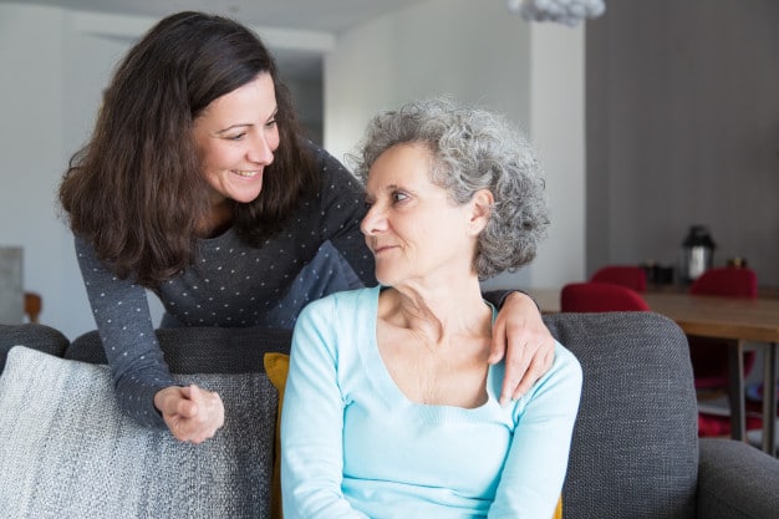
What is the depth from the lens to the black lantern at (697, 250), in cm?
594.1
